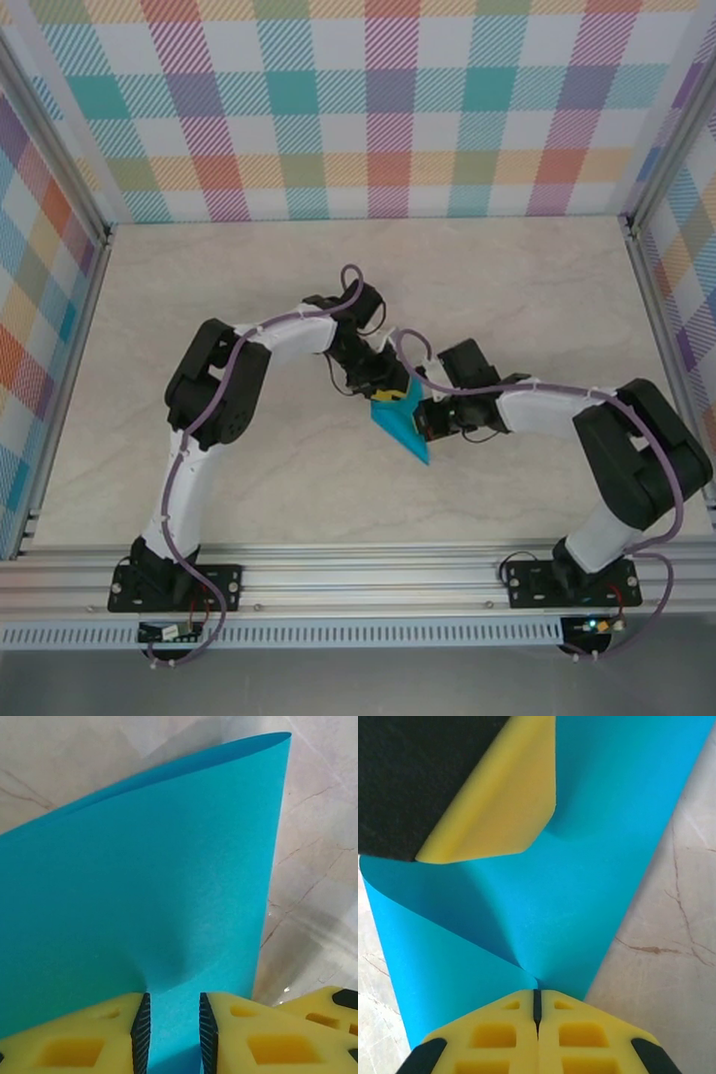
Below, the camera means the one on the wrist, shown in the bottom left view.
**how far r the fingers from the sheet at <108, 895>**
42 mm

